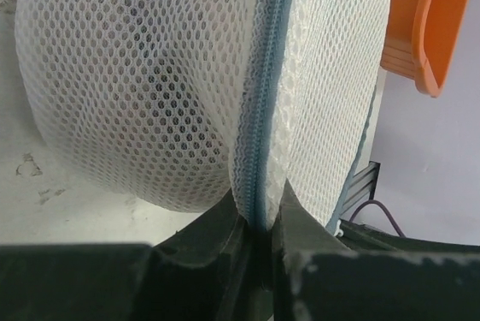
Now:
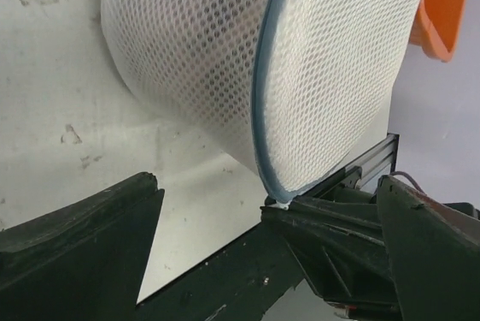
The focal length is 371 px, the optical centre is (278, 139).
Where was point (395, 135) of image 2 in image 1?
[376, 164]
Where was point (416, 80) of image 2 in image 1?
[401, 112]
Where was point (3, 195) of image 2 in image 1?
out of view
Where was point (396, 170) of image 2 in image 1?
[374, 199]
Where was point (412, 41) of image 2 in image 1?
[405, 76]
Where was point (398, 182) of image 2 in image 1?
on the gripper
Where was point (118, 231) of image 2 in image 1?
on the gripper
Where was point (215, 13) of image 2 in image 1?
moved
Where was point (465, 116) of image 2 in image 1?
[447, 153]
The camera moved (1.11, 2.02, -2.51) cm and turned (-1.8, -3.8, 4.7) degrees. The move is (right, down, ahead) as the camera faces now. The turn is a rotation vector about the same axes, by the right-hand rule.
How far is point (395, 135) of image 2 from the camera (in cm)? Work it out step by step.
Match in image 1: (376, 164)
Lens distortion: small
Corrected for the turn = (376, 164) rotated by (1.8, 3.8, -4.7) degrees = (404, 143)
Parallax in x = 404 - 395 = 9 px, too small to triangulate
Estimated depth ~ 80.6 cm
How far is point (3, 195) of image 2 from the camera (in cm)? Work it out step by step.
Match in image 1: out of view, so can't triangulate
Estimated depth ~ 19.8 cm
